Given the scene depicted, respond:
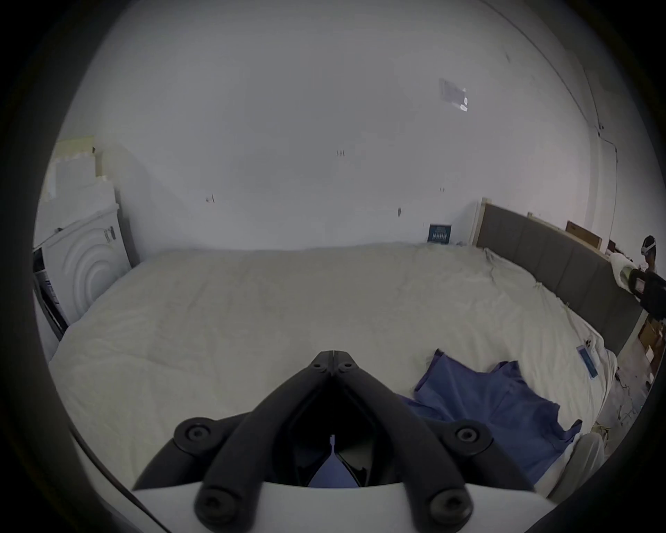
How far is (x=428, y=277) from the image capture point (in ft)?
2.295

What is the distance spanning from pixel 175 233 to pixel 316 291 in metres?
0.890

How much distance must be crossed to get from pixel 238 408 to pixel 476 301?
728mm

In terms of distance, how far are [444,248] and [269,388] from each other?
1.047 m

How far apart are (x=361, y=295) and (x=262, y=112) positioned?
900 mm

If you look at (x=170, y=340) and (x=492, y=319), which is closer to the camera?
(x=170, y=340)

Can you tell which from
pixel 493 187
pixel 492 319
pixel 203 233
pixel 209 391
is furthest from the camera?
pixel 493 187

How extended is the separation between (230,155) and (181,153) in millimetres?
288

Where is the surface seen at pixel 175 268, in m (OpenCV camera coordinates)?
(-0.689, 0.006, 0.678)

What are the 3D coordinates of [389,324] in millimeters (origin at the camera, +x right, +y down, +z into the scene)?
(145, 147, 482)

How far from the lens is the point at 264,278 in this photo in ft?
2.204

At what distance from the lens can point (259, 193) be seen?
2.809 ft

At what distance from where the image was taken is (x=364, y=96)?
70.8 centimetres

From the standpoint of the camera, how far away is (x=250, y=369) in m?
0.339

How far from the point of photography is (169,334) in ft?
1.217

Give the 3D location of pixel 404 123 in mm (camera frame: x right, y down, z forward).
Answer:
(362, -740, 791)

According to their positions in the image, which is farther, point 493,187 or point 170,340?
point 493,187

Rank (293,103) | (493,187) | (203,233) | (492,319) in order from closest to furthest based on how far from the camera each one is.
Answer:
(492,319), (293,103), (203,233), (493,187)

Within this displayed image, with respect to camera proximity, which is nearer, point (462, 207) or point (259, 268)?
point (259, 268)

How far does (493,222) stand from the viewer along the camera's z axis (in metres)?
0.907

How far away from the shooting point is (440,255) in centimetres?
89.5

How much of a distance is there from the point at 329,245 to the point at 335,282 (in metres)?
0.399

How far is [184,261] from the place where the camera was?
75.0cm
